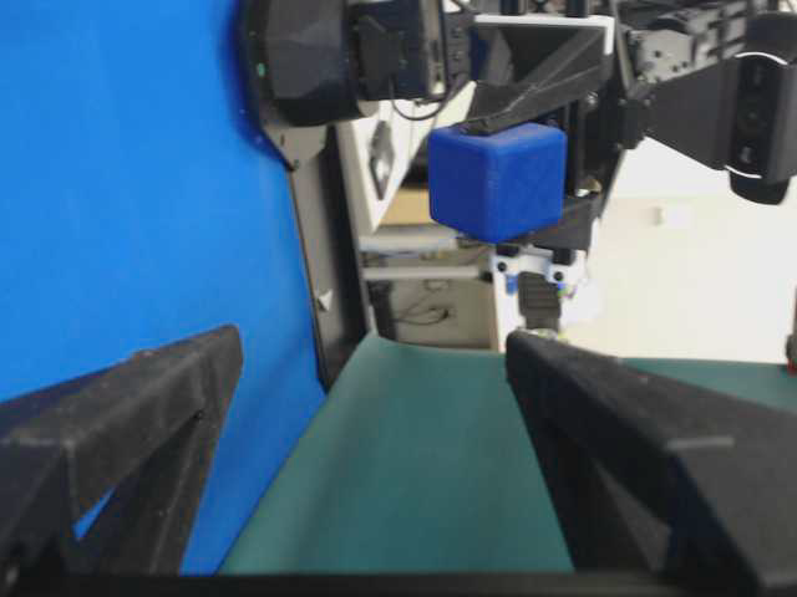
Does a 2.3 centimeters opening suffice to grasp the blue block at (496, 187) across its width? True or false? false
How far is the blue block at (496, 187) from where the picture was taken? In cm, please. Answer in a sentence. The camera sees the blue block at (496, 187) at a depth of 29.9 centimeters.
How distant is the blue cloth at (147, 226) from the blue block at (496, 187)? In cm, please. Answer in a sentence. As the crow flies, the blue block at (496, 187) to the blue cloth at (147, 226) is 35.1 centimeters.
